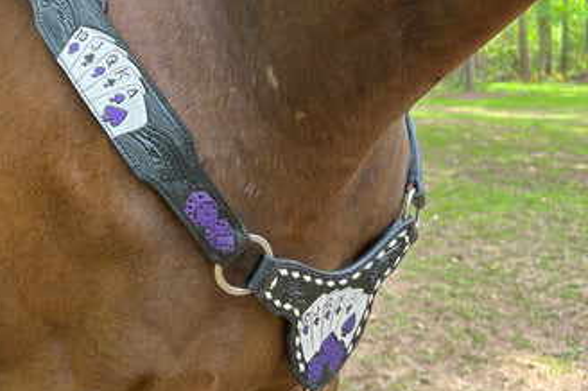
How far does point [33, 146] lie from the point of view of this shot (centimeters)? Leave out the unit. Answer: 89.2
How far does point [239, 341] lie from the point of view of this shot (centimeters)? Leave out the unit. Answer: 92.2
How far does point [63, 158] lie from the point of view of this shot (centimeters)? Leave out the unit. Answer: 88.1
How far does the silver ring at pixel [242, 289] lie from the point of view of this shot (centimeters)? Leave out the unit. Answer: 89.4
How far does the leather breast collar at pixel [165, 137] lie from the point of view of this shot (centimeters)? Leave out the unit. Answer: 85.8
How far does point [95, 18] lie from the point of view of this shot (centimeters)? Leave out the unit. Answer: 87.1
